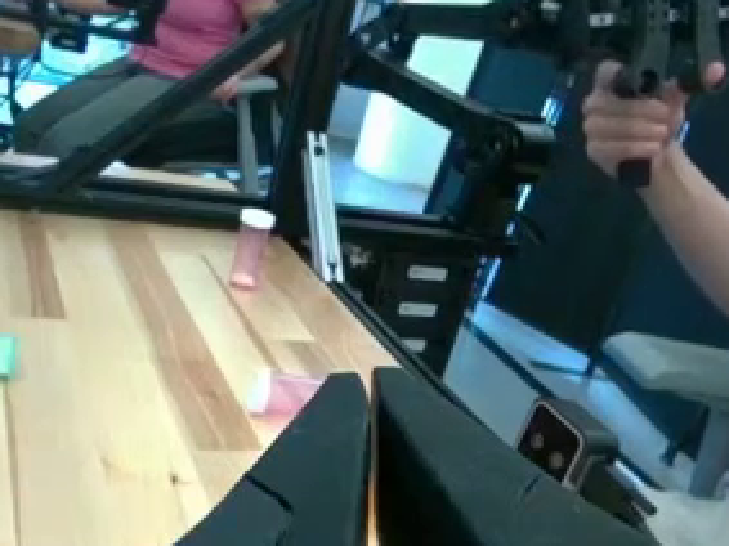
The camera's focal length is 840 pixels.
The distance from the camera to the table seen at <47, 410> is 0.433 m.
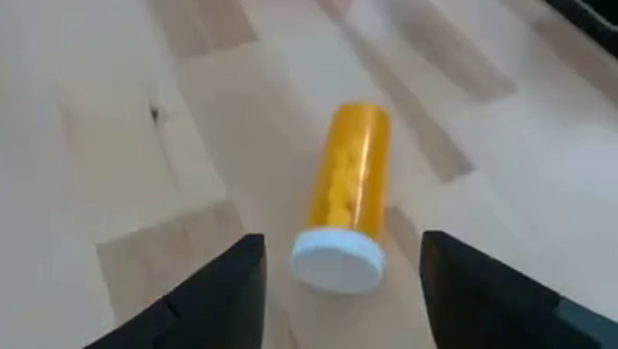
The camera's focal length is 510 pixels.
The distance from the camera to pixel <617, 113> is 0.215 m.
